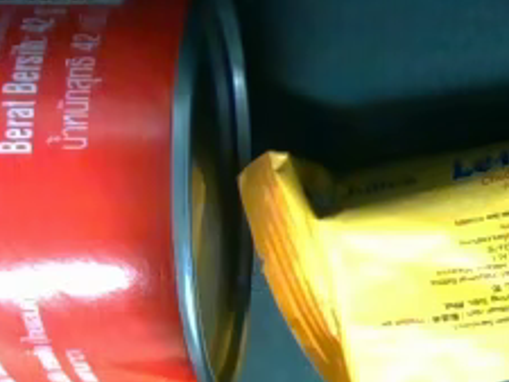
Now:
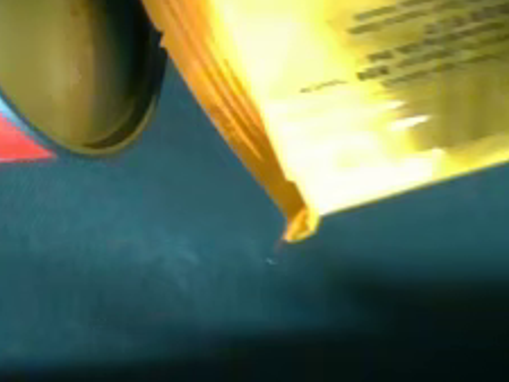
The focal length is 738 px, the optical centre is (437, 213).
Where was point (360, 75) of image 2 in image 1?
[436, 318]
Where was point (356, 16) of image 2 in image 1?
[438, 272]
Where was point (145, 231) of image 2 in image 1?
out of view
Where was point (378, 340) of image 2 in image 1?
out of view
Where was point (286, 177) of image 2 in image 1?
out of view
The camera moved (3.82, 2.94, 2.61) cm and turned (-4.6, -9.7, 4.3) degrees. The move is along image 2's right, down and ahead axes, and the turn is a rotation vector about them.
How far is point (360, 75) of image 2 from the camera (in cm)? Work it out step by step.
In image 1: (436, 318)
Lens distortion: small
Corrected for the turn = (436, 318) rotated by (4.6, 9.7, -4.3) degrees = (567, 254)
Disparity in x = 567 - 360 = 207 px
Pixels from centre = 567 - 437 = 130 px
Depth = (focal length * move right - pixels from centre * move ahead) / disparity = (738 * 3.82 - 130 * 2.61) / 207 = (2819.16 - 339.3) / 207 = 2479.86 / 207 = 12.0 cm
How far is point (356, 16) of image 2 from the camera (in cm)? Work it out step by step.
In image 1: (438, 272)
Lens distortion: small
Corrected for the turn = (438, 272) rotated by (4.6, 9.7, -4.3) degrees = (566, 208)
Disparity in x = 566 - 356 = 210 px
Pixels from centre = 566 - 437 = 129 px
Depth = (focal length * move right - pixels from centre * move ahead) / disparity = (738 * 3.82 - 129 * 2.61) / 210 = (2819.16 - 336.69) / 210 = 2482.47 / 210 = 11.8 cm
